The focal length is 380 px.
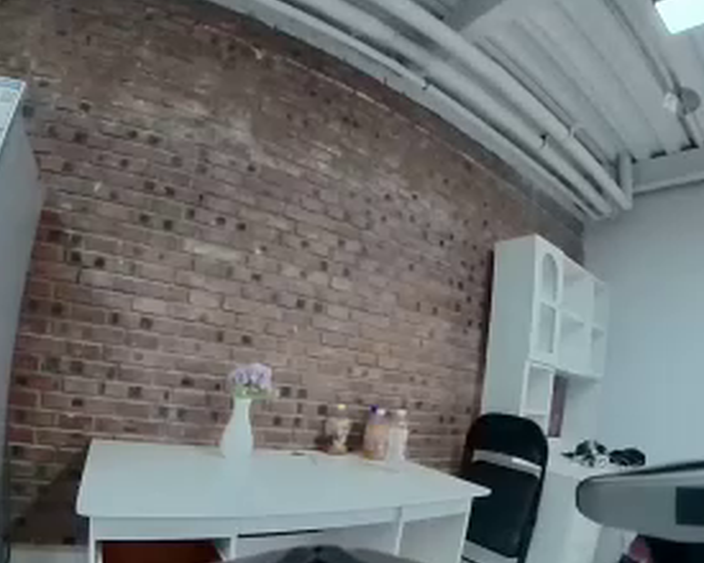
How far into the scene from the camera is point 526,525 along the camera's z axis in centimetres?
142.5

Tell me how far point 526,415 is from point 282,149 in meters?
1.718

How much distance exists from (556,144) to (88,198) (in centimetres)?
253.3

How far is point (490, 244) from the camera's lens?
2.288 m

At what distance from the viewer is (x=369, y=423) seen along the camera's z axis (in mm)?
1507

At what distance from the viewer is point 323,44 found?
178.9 cm

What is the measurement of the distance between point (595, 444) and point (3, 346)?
2.555 metres

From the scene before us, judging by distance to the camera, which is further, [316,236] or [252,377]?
[316,236]

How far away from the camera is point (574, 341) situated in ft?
7.183

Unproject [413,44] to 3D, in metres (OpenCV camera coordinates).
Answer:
(0.295, -1.117, 1.749)

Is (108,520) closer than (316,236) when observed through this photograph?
Yes

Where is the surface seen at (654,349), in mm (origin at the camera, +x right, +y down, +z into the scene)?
(2079, 376, 2300)

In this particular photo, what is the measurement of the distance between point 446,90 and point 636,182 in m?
1.863

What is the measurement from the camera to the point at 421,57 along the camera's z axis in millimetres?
1792

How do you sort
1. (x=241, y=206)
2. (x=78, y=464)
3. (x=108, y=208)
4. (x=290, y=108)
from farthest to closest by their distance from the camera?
(x=290, y=108), (x=241, y=206), (x=108, y=208), (x=78, y=464)

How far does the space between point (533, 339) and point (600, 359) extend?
3.151 feet

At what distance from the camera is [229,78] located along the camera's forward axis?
151.5 cm

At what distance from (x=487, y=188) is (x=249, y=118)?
4.850 feet

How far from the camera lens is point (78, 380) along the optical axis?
3.410ft

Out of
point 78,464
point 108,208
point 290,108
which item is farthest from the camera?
point 290,108

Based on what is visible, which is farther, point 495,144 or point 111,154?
point 495,144

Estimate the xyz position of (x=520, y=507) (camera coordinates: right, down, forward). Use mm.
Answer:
(785, 982, 1481)

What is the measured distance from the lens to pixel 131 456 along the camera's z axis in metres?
0.935
